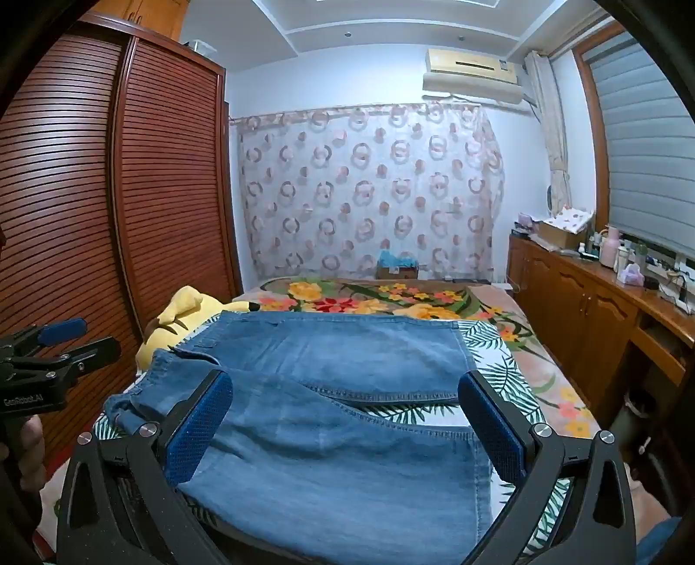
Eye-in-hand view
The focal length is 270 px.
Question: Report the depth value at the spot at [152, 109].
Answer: The z-distance from the camera to the spot at [152, 109] is 71.5 centimeters.

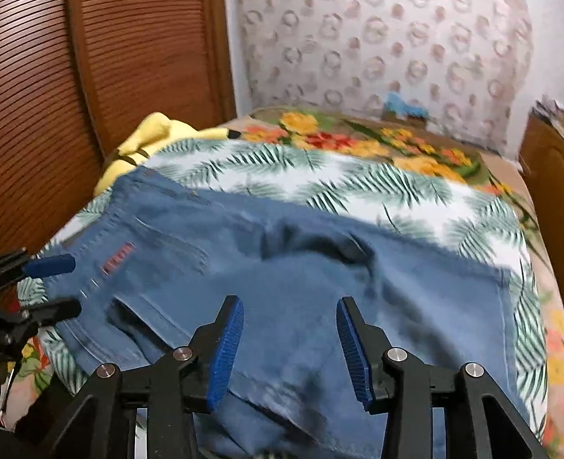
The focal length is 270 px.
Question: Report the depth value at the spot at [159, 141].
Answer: The z-distance from the camera to the spot at [159, 141] is 70.4 centimeters.

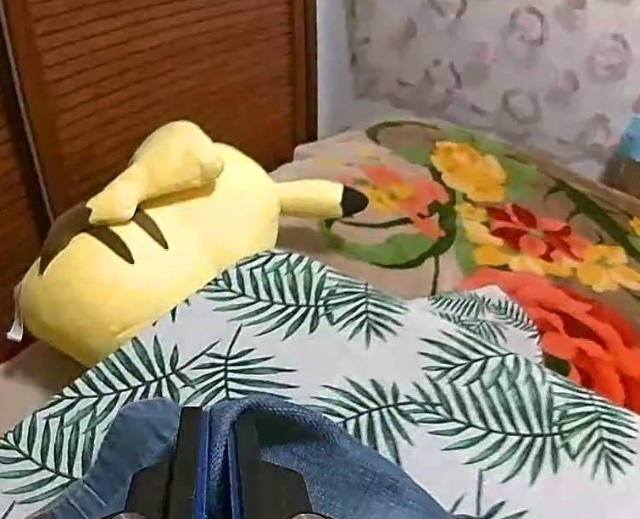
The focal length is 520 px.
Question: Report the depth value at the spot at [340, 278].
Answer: The z-distance from the camera to the spot at [340, 278] is 42.7 centimeters.

